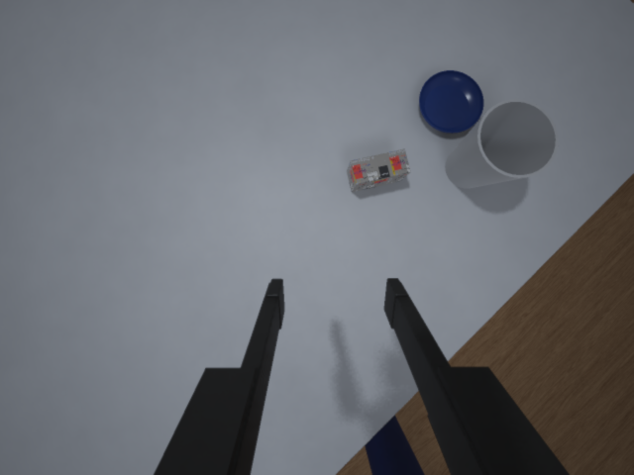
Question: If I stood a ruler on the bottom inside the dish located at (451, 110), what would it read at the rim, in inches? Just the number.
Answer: 0.5

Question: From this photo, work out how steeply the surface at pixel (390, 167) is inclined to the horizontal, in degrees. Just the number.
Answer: 0

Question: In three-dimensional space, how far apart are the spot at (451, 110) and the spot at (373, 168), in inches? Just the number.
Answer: 6.4

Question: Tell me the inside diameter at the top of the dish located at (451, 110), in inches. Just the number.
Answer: 3.5

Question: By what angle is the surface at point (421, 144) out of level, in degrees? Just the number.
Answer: 0

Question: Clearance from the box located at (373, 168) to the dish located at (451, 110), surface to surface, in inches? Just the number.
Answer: 2.6

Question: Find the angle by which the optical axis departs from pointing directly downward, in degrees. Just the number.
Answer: 4

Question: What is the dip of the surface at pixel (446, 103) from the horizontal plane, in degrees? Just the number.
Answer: 0

